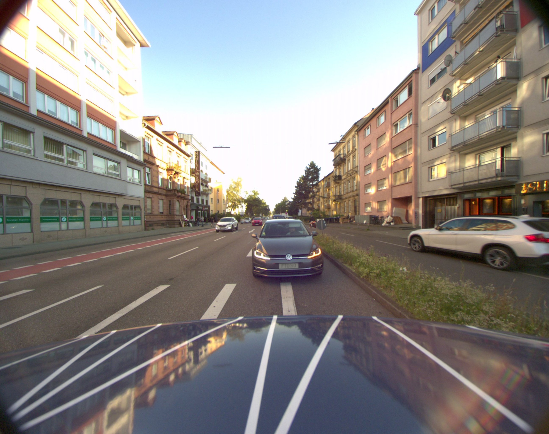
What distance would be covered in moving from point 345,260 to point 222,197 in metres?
48.9

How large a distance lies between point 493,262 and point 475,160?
13.2 metres

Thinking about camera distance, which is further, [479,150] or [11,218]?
[479,150]

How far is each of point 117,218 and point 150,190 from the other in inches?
249

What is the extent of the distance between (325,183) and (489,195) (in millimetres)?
37034

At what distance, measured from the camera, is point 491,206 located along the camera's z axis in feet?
48.0

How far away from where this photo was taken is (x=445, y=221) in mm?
16853

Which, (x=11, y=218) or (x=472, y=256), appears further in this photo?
(x=11, y=218)

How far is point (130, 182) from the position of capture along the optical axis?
68.0 feet

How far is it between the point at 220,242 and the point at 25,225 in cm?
1208

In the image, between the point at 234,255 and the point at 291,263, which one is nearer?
the point at 291,263

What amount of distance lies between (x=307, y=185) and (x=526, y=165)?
37.0 meters

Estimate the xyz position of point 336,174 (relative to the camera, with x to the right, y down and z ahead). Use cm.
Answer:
(1408, -1027, 4426)

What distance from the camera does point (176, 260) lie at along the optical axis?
785 centimetres

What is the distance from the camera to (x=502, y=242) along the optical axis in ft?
17.3

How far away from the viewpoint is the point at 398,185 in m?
21.7

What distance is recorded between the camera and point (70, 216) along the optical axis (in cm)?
1525

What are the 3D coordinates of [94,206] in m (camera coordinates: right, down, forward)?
(-16.27, -1.11, 17.36)

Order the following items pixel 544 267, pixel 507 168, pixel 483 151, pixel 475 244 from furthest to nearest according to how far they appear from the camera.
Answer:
pixel 483 151, pixel 507 168, pixel 475 244, pixel 544 267

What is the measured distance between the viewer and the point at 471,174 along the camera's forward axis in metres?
12.9

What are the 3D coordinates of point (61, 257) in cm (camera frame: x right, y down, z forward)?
(-1051, 188, 948)

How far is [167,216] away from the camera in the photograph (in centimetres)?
2813

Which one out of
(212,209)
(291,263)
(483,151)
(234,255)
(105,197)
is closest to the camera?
(291,263)
